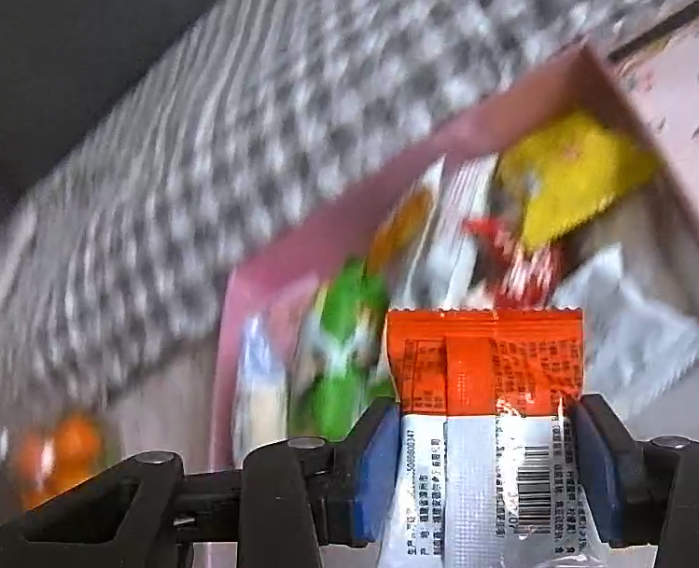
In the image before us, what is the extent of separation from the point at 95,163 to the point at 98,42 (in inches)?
9.56

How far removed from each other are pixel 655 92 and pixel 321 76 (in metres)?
0.21

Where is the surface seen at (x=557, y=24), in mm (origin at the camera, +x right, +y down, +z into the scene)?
(109, -140, 345)

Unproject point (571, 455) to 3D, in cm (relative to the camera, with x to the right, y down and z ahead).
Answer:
(4.0, 3.3, 12.3)

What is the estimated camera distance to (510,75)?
0.36m

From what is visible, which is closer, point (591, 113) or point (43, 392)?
point (591, 113)

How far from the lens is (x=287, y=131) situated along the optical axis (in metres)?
0.44

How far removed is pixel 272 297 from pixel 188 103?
0.836ft

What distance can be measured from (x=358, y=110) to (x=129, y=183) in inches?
10.84

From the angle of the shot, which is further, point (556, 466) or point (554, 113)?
point (554, 113)

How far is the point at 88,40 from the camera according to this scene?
0.89 meters

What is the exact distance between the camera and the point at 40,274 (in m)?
0.72

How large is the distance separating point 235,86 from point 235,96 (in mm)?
23

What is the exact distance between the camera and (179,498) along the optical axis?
0.292ft

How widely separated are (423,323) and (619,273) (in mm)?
114

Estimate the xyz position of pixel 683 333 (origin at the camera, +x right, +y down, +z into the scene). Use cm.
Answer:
(9.9, 1.6, 19.1)

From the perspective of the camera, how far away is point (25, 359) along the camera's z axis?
22.93 inches

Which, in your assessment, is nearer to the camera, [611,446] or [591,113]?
[611,446]

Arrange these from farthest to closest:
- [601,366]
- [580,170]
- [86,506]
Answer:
[580,170], [601,366], [86,506]

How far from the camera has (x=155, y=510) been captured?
0.268 ft

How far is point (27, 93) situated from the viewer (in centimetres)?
95.3

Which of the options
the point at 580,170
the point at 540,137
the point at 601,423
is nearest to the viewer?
the point at 601,423

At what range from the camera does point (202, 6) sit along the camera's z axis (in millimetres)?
838
